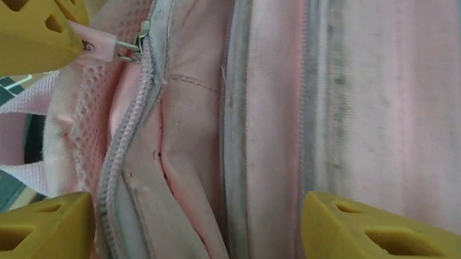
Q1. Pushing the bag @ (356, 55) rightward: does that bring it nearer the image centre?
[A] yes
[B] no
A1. [B]

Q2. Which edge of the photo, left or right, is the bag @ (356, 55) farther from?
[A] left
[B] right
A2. [A]

